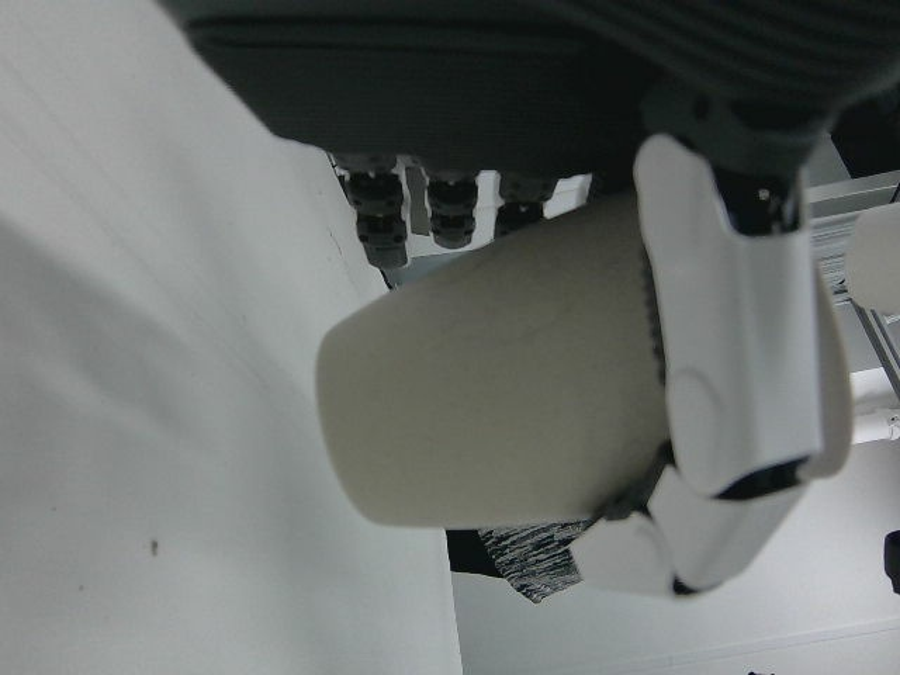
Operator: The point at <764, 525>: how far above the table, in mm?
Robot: 196
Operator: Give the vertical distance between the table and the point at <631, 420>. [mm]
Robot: 185
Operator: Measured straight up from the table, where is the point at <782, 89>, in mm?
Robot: 199
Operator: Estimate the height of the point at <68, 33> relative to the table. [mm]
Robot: 0
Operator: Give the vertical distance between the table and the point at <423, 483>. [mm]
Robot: 146
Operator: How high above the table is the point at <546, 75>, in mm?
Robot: 179
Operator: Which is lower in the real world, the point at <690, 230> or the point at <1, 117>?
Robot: point at <1, 117>
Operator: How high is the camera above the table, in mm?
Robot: 167
